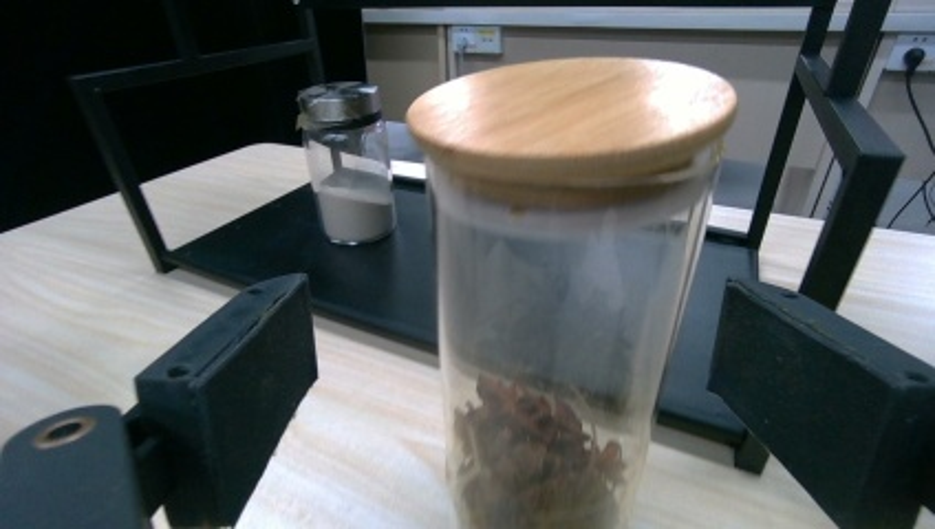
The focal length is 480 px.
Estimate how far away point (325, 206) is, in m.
0.353
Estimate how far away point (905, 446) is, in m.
0.061
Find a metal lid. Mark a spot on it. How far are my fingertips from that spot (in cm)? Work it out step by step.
Where the fingertips would meet: at (504, 292), depth ≈ 11.2 cm
Metal lid: at (336, 104), depth ≈ 31.0 cm
Ahead = object depth - fingertip depth = 31.0 - 11.2 = 19.8 cm
Right of the fingertips ≈ -9.3 cm
Down from the fingertips ≈ -11.0 cm
Distance = sqrt(ahead^2 + right^2 + down^2) = sqrt(19.8^2 + (-9.3)^2 + (-11.0)^2) = 24.5 cm
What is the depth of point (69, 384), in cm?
25.4
